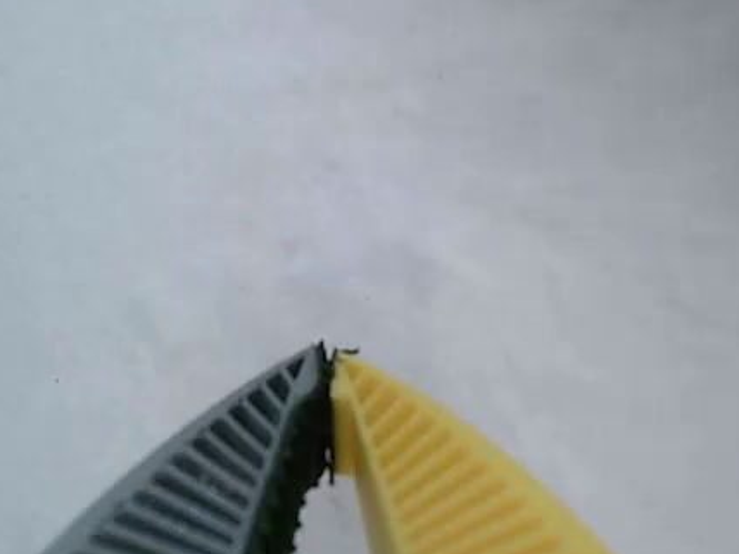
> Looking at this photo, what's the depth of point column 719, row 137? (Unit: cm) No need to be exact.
Approx. 17 cm.
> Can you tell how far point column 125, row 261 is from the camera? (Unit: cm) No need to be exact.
Approx. 19 cm.
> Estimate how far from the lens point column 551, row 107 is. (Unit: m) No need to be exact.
Approx. 0.18 m.
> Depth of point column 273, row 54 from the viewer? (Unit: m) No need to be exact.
Approx. 0.19 m.
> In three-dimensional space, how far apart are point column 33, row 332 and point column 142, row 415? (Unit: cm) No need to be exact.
Approx. 4 cm.
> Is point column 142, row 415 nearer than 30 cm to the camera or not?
Yes.
